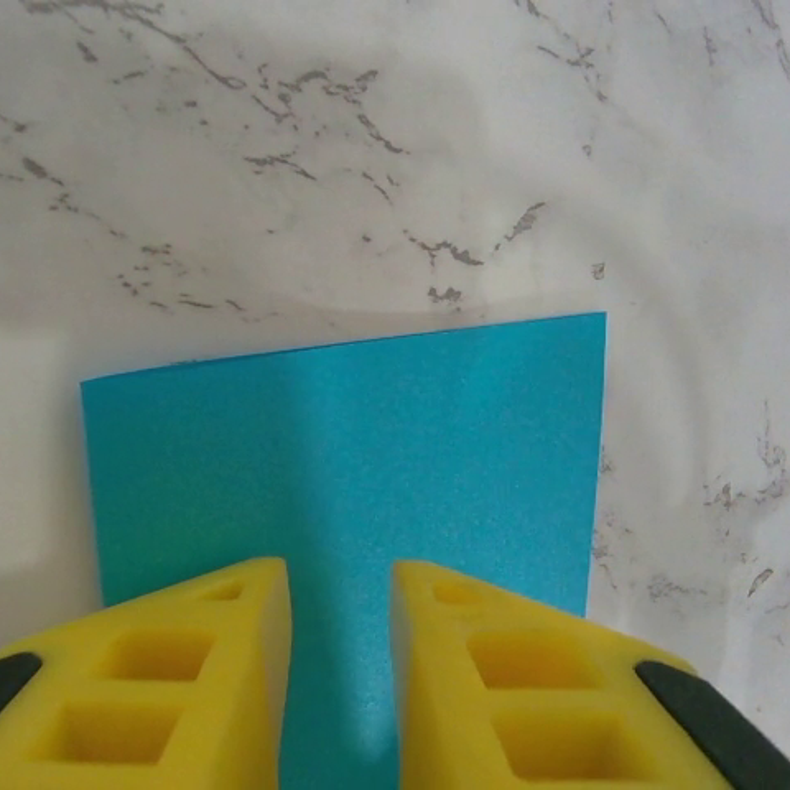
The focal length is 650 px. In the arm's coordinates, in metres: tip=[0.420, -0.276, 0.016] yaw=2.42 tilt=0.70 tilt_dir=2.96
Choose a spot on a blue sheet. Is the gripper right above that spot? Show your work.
Blue sheet: at (445, 448)
Where the gripper would land: (327, 585)
Gap right in the image ≈ 0.022 m
Gap up in the image ≈ 0.018 m
Image right, in the arm's axes = (cos(yaw), sin(yaw)) = (cos(2.42), sin(2.42)) = (-0.751, 0.661)
Image up, in the arm's axes = (-sin(yaw), cos(yaw)) = (-0.661, -0.751)
Move = gap right × image right + gap up × image up = 0.022 × (-0.751, 0.661) + 0.018 × (-0.661, -0.751) = (-0.028, 0.001) m
New position = tip + move = (0.420, -0.276) + (-0.028, 0.001) = (0.392, -0.275) m
Distance to move = √((-0.028)² + 0.001²) = 0.028 m
Lined up (within 0.02 m)? 0.028 ≥ 0.02, so no
